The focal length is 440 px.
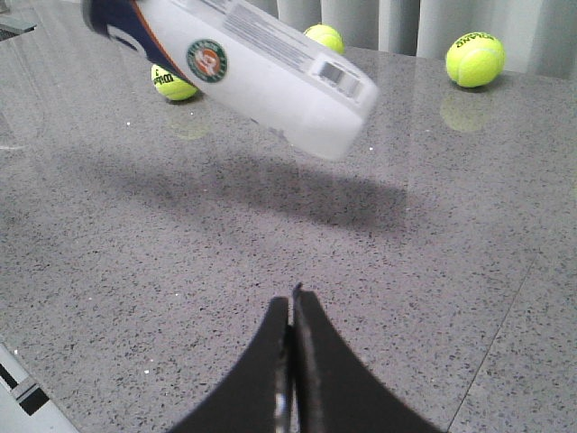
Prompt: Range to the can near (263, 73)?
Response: 28.4 cm

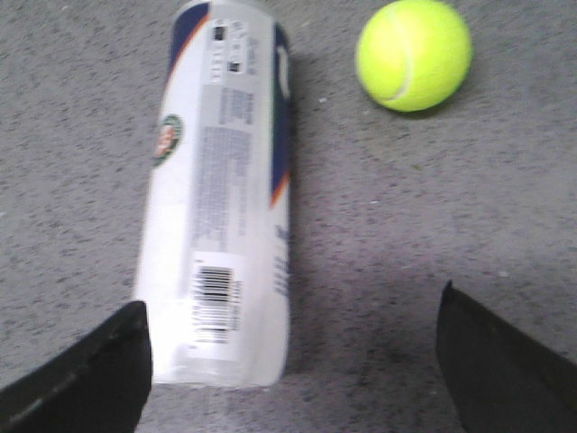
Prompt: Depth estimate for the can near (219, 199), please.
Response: 19.4 cm

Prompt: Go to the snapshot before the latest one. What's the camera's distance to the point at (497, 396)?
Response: 24.8 cm

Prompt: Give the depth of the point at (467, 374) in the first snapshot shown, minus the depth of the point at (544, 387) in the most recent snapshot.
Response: 18.9 cm

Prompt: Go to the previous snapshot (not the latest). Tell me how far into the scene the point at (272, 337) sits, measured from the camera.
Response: 9.0 cm

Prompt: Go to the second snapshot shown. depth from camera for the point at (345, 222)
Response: 25.9 cm

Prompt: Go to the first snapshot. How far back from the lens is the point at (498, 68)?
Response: 50.5 cm

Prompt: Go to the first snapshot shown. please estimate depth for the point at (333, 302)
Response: 31.3 cm

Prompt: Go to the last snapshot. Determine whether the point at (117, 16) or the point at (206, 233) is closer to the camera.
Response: the point at (206, 233)

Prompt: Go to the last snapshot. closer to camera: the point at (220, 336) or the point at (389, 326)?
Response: the point at (220, 336)

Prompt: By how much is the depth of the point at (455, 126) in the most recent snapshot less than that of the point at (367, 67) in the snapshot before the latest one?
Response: 34.6 cm

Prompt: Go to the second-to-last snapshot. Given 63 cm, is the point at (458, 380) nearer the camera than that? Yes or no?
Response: yes

